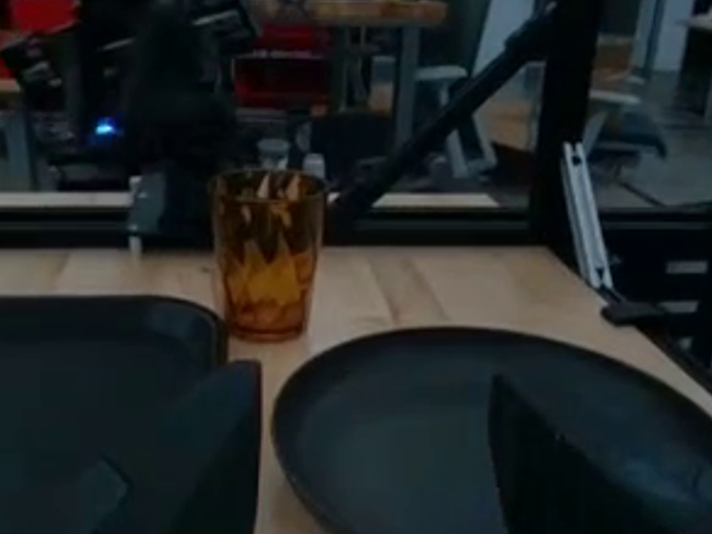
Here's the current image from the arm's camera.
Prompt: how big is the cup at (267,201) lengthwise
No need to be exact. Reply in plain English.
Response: The true length of the cup at (267,201), not its pixel size, is 0.13 m.

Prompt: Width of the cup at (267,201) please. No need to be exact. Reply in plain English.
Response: The breadth of the cup at (267,201) is about 0.07 m.

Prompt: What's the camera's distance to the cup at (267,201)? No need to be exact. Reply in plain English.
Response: The distance between the lens and the cup at (267,201) is 0.54 m.

